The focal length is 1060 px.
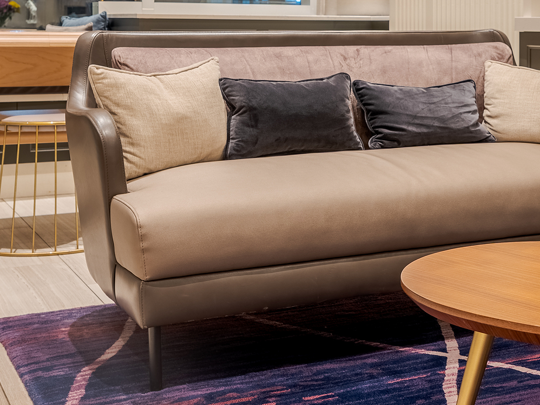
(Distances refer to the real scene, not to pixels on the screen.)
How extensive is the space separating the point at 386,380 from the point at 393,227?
414 mm

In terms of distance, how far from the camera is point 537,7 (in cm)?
457

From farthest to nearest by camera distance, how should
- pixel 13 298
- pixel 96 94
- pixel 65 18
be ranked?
pixel 65 18 → pixel 13 298 → pixel 96 94

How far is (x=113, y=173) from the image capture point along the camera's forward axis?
2754 millimetres

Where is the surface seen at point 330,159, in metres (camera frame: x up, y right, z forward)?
(0.12, 0.18, 3.08)

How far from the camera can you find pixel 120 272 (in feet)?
9.08

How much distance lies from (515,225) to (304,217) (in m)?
0.68

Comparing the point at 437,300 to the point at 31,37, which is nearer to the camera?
the point at 437,300

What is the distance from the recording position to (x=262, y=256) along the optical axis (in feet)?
8.72

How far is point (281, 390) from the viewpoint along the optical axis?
102 inches

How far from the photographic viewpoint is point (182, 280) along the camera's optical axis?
2602 mm

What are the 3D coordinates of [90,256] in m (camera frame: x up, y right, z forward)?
(-0.14, -0.48, 3.02)

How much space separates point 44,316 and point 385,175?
1.16m

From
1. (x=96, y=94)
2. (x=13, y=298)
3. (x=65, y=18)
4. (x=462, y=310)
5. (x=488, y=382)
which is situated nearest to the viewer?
(x=462, y=310)

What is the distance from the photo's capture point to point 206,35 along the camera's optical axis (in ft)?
11.2

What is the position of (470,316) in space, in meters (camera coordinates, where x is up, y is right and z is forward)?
(-0.17, 0.29, 1.53)

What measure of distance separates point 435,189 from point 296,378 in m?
0.63

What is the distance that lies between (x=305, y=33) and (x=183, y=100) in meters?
0.64

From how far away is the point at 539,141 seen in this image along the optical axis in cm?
343

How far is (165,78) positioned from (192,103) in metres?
0.11

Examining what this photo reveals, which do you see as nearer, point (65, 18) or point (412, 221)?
point (412, 221)

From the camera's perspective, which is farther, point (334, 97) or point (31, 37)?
point (31, 37)

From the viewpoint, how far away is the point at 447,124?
343 cm
